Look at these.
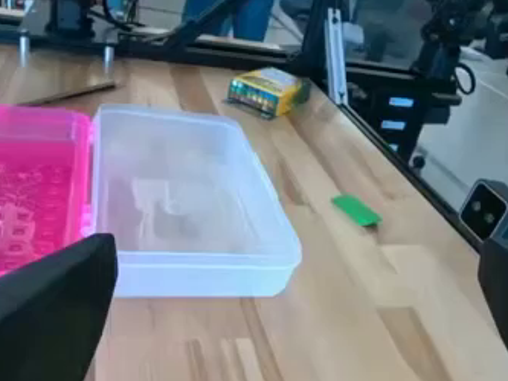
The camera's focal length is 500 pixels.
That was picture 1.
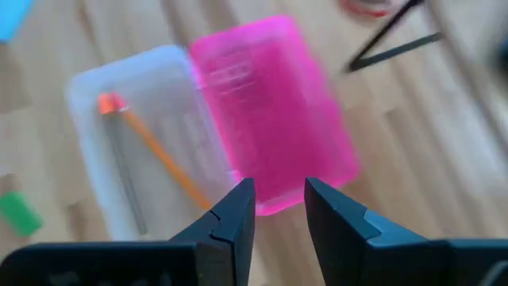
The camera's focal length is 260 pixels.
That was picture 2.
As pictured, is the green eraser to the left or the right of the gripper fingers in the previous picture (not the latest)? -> Right.
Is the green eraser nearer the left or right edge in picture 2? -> Left.
